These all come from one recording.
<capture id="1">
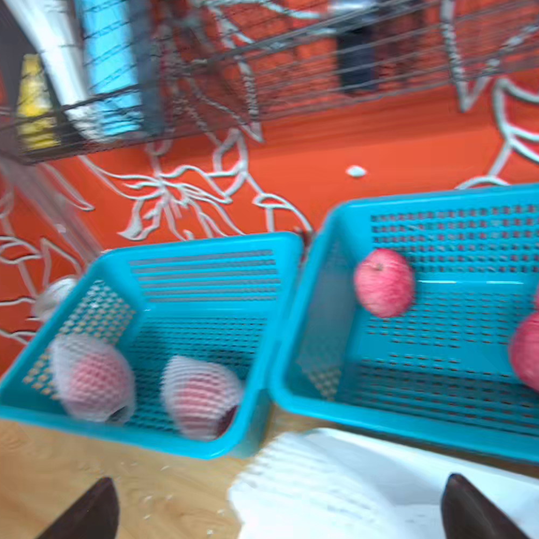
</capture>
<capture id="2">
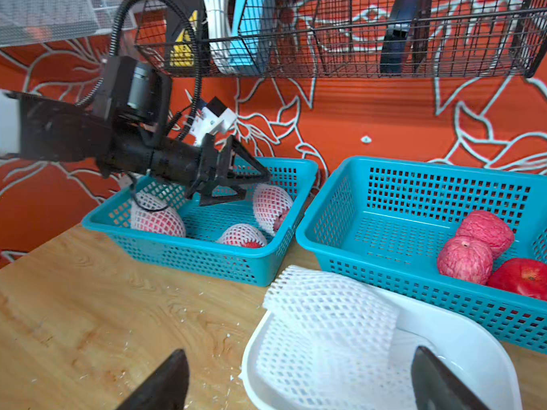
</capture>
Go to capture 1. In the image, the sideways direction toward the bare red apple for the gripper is right.
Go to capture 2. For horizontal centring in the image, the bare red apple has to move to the left.
